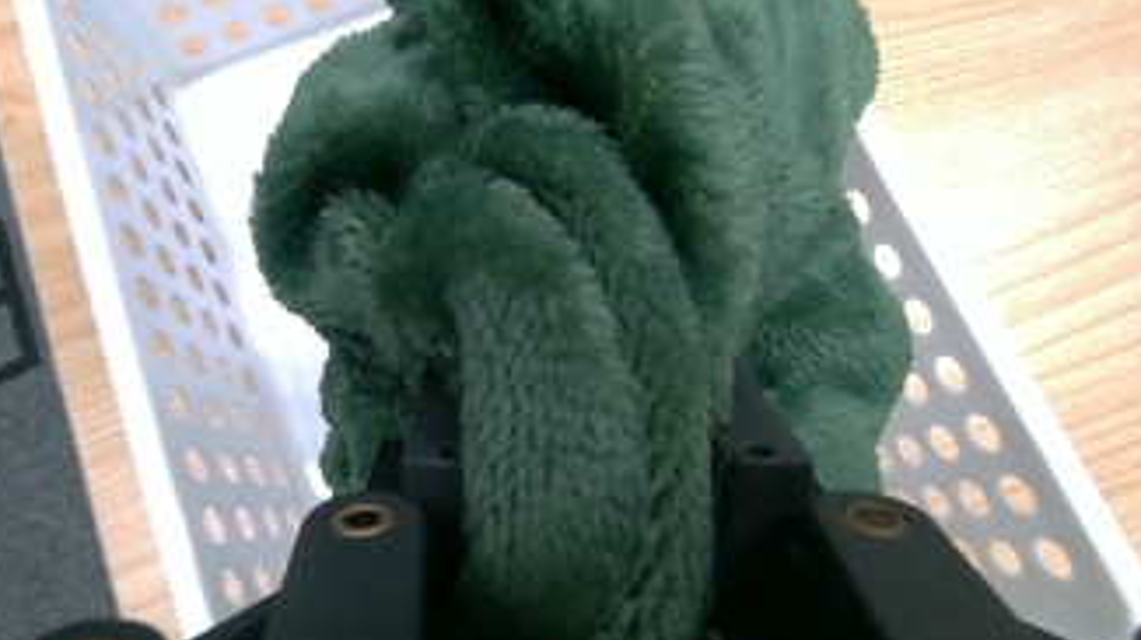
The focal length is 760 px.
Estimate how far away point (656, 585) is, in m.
0.066
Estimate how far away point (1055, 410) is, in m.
0.221
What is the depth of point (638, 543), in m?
0.066
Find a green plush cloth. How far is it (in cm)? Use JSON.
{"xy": [579, 288], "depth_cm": 6.8}
